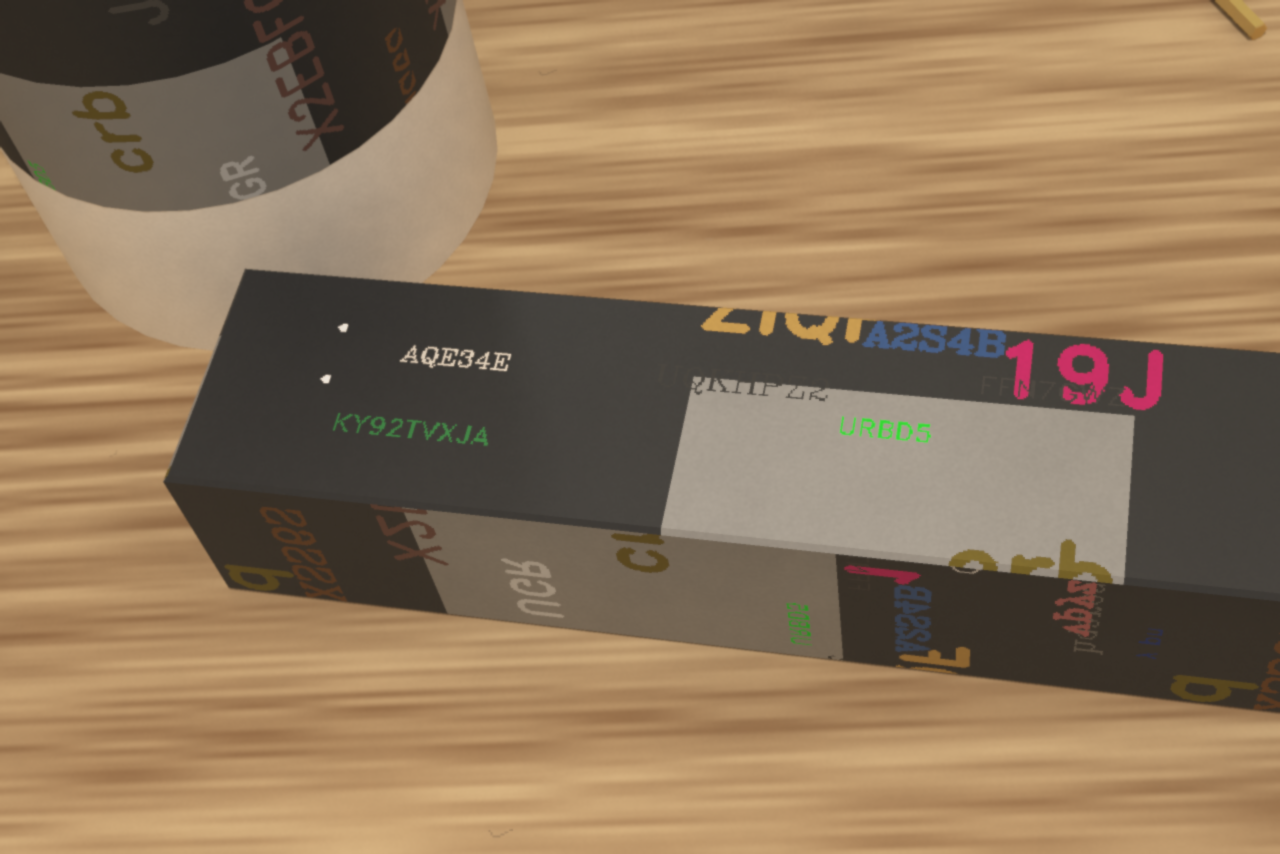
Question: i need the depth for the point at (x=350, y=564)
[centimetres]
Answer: 30.4 cm from the camera.

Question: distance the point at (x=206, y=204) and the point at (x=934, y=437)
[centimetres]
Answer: I'd say 12.7 cm.

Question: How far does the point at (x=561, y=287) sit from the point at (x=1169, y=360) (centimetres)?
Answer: roughly 11.6 cm

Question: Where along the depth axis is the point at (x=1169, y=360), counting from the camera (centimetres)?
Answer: Close to 28.1 cm.

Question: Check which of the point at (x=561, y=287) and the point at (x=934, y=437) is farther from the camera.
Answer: The point at (x=561, y=287), by depth.

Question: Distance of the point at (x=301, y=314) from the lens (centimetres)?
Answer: It's about 30.7 cm away.

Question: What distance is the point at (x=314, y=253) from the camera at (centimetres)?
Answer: Roughly 33.1 cm from the viewpoint.

